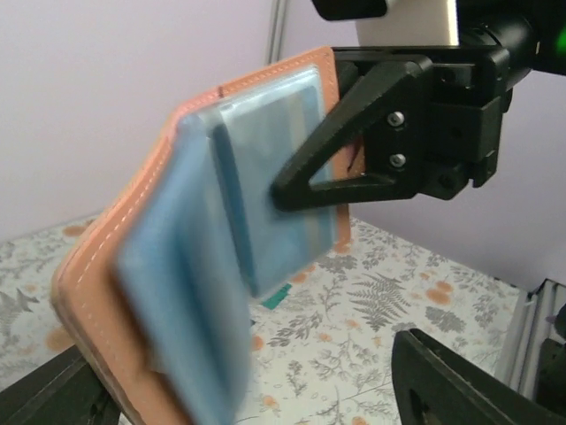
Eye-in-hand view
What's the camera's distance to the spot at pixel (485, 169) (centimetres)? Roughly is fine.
18 cm.
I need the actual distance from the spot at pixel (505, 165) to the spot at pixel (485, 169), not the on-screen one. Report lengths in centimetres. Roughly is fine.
That's roughly 68 cm.
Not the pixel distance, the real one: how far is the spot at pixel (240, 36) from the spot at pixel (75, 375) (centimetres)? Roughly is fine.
Straight line: 91 cm.
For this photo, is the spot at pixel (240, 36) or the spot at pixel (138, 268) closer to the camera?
Should be the spot at pixel (138, 268).
